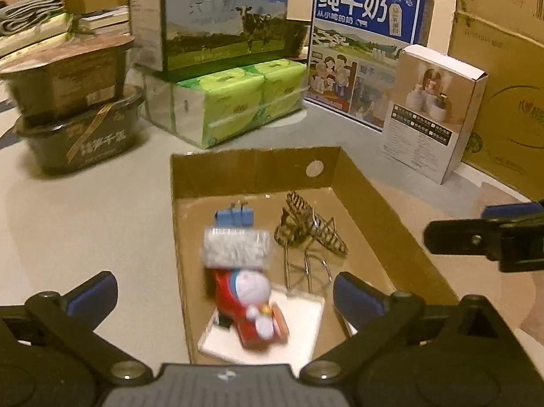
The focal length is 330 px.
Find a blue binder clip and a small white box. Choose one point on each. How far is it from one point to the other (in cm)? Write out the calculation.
Blue binder clip: at (235, 218), depth ≈ 35.3 cm
Small white box: at (436, 108), depth ≈ 41.2 cm
Gap in the image plane ≈ 33.8 cm
Depth gap = 41.2 - 35.3 = 5.9 cm
Distance = sqrt(gap in the image plane^2 + depth gap^2) = sqrt(33.8^2 + 5.9^2) = 34.3 cm
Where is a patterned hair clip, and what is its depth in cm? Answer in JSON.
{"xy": [309, 226], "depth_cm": 35.5}
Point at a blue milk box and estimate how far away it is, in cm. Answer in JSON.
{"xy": [369, 46], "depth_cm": 52.4}
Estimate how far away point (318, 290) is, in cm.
29.9
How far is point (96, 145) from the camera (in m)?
0.449
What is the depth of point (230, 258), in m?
0.254
